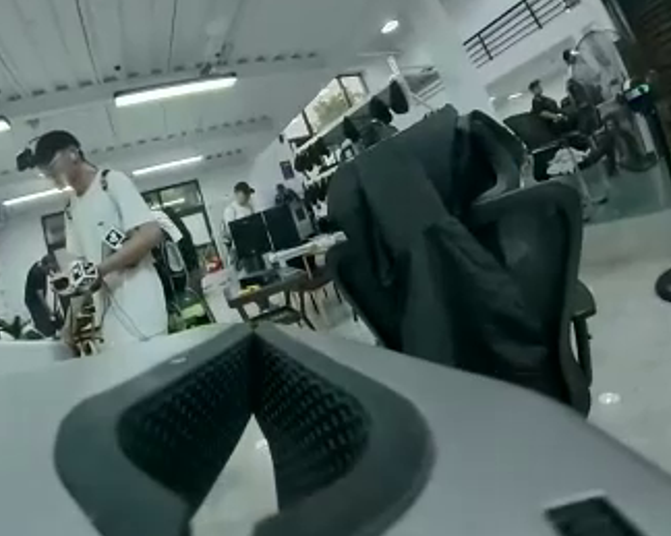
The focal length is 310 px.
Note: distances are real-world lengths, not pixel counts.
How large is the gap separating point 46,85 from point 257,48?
2.208 m

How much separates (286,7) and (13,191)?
184.40 inches

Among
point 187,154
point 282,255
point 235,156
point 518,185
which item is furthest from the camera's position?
point 235,156

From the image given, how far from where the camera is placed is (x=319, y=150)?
10.910ft

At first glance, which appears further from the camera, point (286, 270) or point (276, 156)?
point (276, 156)

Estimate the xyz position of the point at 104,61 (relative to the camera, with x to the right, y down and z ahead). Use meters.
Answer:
(-1.972, -1.708, 1.794)

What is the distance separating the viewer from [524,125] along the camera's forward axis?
2.451 metres

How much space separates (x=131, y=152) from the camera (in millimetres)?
3602

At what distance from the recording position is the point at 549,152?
2340 millimetres

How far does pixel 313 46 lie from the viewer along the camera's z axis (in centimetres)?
305.1

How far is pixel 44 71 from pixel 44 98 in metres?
0.399

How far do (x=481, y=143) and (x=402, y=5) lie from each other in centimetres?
273.1

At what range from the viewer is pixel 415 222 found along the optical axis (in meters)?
0.558

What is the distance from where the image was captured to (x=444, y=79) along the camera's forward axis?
230.6 cm

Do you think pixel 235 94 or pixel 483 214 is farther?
pixel 235 94

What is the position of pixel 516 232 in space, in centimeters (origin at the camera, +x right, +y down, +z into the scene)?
(33.6, -4.9, 56.9)

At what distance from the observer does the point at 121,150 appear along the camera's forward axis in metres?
3.515

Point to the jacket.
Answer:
(442,247)
